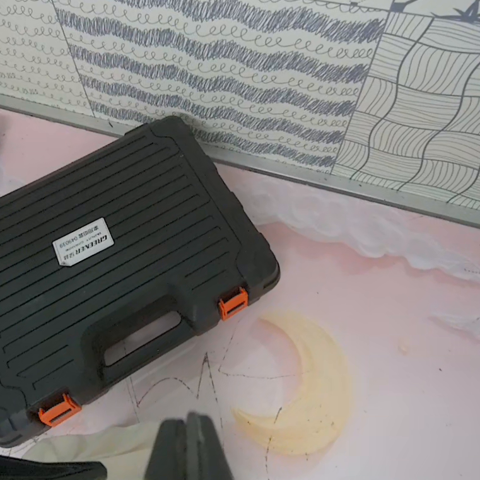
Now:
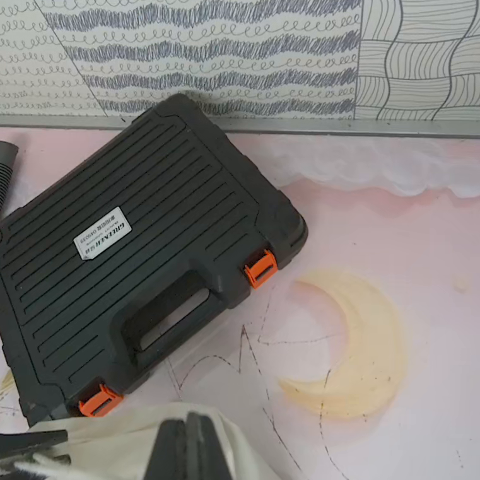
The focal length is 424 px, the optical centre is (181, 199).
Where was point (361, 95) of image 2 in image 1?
[342, 156]
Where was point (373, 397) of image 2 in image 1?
[316, 438]
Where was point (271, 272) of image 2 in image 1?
[241, 308]
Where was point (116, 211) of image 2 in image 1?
[100, 222]
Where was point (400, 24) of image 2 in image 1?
[392, 106]
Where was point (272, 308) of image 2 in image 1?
[235, 340]
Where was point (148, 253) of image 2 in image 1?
[128, 271]
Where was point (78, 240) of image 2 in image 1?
[57, 243]
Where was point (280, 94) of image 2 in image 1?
[269, 137]
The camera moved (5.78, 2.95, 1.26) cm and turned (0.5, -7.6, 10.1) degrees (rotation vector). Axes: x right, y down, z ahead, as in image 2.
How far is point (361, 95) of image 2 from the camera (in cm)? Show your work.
Match in image 1: (342, 156)
Lens distortion: small, but non-square pixels can throw off triangulation
Estimated depth ≈ 57.0 cm
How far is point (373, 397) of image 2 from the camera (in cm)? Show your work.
Match in image 1: (316, 438)
Lens distortion: small, but non-square pixels can throw off triangulation
Estimated depth ≈ 43.5 cm
